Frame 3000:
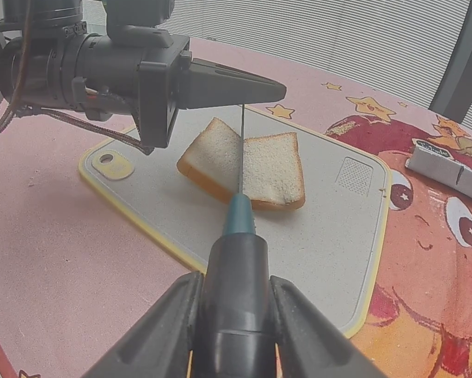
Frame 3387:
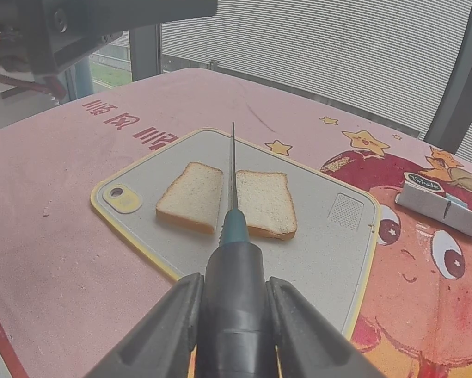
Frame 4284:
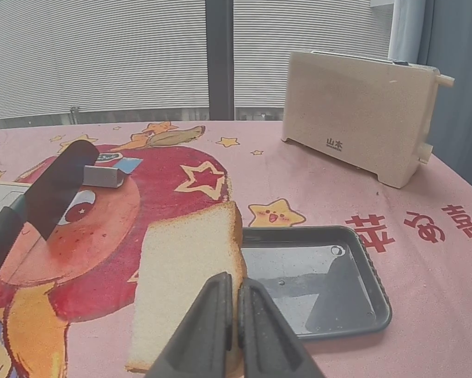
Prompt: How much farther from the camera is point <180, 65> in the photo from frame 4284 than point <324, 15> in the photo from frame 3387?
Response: 15.4 centimeters

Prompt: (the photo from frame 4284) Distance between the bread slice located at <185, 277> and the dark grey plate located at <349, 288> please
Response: 15.1 centimeters

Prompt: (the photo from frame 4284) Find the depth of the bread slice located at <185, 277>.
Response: 9.9 centimeters

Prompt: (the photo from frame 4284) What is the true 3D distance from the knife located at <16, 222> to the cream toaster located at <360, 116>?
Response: 41.2 centimeters

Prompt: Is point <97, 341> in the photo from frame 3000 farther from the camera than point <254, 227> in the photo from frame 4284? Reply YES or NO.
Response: NO

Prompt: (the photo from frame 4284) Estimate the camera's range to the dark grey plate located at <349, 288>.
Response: 18.6 centimeters

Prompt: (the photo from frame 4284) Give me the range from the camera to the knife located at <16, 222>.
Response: 17.0 centimeters

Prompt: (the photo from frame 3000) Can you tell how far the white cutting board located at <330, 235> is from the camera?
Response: 16.8 centimeters

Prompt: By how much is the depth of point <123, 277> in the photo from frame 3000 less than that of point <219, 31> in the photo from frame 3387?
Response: 80.0 centimeters

